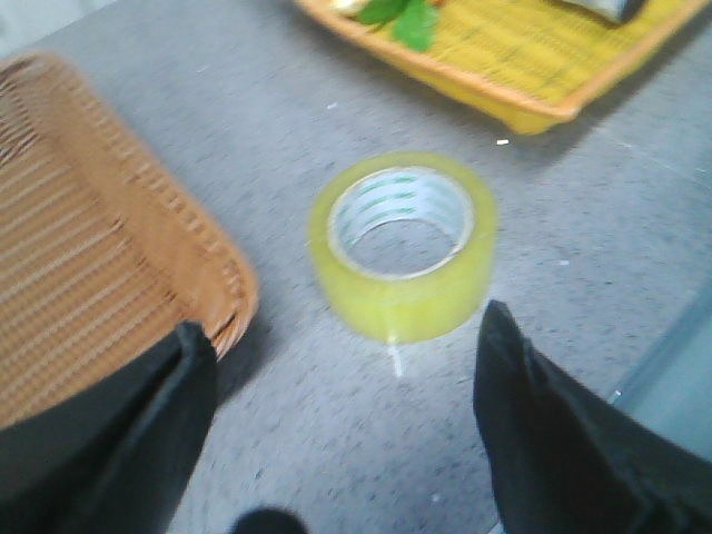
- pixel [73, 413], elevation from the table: 22.7 cm
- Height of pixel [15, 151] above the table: 1.9 cm
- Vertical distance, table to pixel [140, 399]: 22.1 cm
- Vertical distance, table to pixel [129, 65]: 0.0 cm
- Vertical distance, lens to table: 29.4 cm
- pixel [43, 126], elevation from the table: 2.5 cm
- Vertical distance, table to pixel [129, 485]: 21.9 cm
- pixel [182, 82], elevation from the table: 0.0 cm
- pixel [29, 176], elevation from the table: 1.6 cm
